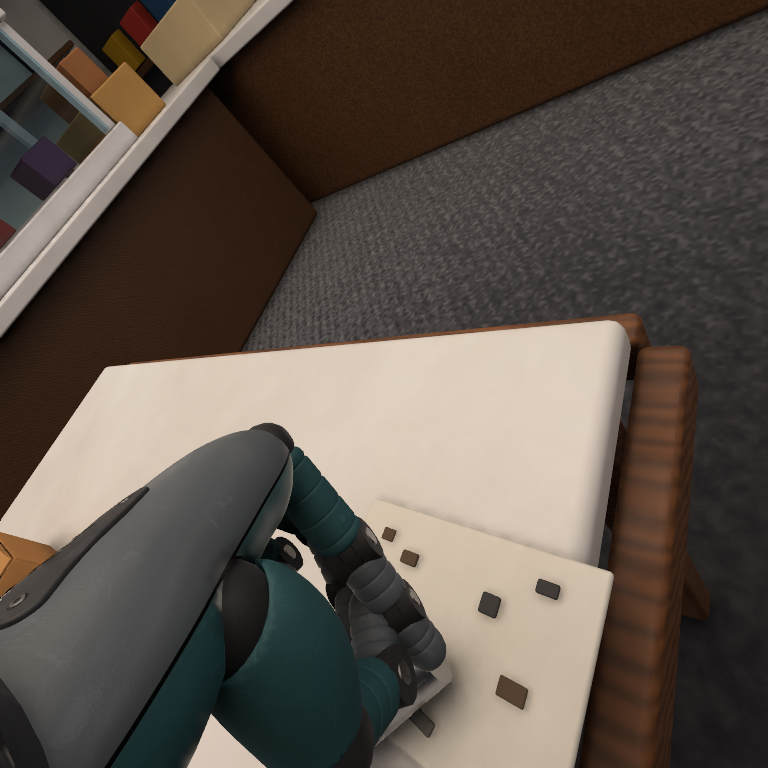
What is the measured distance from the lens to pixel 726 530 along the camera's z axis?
90.9cm

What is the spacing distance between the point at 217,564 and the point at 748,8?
8.080 feet

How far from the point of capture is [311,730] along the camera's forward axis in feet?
0.30

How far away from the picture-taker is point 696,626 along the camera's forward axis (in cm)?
86.0

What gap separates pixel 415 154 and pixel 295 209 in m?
0.85

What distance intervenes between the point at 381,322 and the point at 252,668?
1.94 m

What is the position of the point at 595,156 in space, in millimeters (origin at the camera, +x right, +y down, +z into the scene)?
(818, -880, 1743)

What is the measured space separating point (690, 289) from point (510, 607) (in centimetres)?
129.1

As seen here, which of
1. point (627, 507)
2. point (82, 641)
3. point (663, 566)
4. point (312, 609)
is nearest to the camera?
point (82, 641)

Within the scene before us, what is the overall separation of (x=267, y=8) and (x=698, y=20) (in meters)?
1.83

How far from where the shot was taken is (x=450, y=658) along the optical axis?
10.39 inches

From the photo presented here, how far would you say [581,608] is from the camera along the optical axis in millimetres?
239

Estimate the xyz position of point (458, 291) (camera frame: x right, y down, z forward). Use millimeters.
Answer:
(297, -369, 1797)

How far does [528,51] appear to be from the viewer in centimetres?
197.2

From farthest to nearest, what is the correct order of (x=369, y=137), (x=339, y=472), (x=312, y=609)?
(x=369, y=137) → (x=339, y=472) → (x=312, y=609)

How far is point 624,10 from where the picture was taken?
174.1 centimetres

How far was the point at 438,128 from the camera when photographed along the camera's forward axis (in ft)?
7.98

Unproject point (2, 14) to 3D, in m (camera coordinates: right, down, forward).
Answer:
(-1.584, -1.534, 1.870)

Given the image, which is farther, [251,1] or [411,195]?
[251,1]

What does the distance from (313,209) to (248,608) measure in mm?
3255

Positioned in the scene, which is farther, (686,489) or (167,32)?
(167,32)

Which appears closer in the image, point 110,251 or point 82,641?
point 82,641

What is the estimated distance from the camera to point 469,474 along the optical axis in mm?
327
